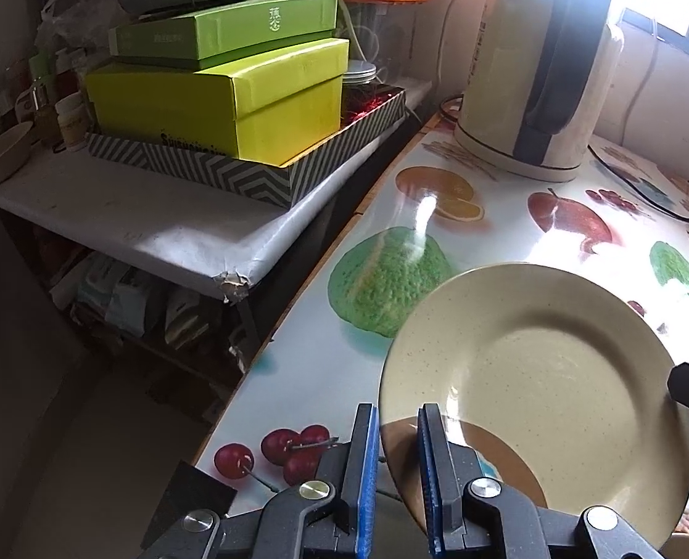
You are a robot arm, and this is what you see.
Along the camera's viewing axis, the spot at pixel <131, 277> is 52.3 cm out.
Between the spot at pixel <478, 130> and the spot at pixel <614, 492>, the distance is 33.0 cm.
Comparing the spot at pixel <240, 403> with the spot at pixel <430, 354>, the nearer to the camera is the spot at pixel <430, 354>.
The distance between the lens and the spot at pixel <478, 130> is 33.7 cm.
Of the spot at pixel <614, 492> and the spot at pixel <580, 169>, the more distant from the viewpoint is the spot at pixel <580, 169>.
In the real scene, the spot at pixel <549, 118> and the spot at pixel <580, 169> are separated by 16.4 cm, point to point.
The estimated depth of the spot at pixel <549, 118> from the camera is 24.0 cm.
